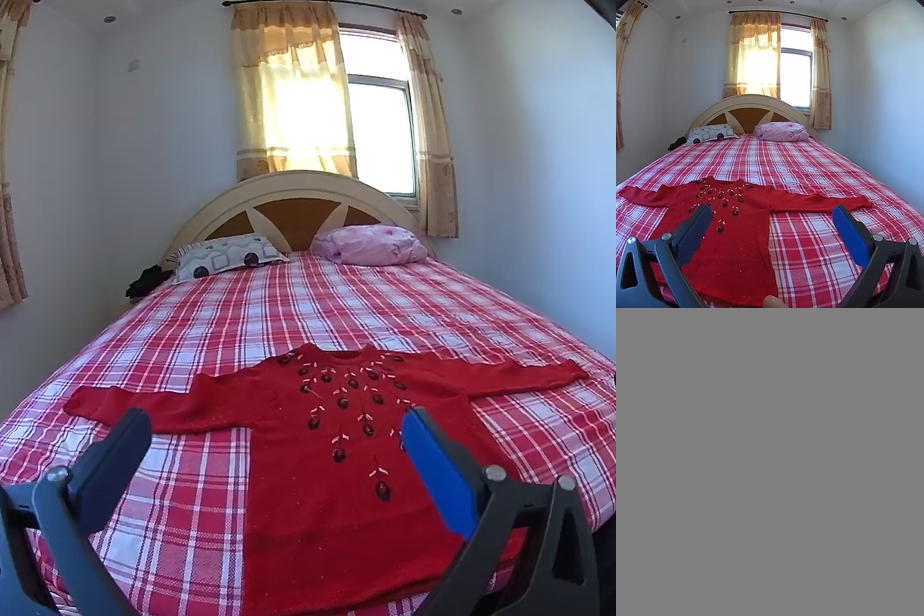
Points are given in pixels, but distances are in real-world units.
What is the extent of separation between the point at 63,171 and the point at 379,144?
7.160 feet

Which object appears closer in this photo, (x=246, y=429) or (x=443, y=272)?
(x=246, y=429)

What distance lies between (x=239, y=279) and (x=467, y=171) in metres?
1.924

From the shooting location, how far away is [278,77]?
1616mm

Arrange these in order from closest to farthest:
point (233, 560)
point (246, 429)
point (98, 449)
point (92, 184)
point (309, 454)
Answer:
point (98, 449) → point (233, 560) → point (309, 454) → point (246, 429) → point (92, 184)

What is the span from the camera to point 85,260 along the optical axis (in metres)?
1.615

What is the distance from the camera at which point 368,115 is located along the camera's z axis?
183.5 cm

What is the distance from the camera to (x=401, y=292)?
43.39 inches

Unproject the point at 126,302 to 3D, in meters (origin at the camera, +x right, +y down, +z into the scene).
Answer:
(-1.386, -0.059, 1.997)

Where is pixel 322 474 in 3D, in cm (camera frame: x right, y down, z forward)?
(2.4, 21.7, 34.8)

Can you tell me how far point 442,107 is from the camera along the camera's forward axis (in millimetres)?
1686

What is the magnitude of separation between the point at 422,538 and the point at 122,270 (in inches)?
92.90

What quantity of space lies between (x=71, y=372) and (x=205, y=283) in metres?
0.815

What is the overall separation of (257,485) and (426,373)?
40.0cm

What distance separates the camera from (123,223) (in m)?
1.844

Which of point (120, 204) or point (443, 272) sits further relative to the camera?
point (120, 204)

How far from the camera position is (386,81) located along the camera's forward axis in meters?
1.723

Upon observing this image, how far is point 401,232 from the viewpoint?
1.734 meters

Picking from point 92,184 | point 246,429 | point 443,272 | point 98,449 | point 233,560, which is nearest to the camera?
point 98,449

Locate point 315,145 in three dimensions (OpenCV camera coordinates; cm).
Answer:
(8.0, -110.2, 182.1)

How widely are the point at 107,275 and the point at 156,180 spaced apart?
0.808m

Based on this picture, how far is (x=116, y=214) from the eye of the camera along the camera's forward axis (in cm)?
181.4

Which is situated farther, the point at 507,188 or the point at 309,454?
the point at 507,188
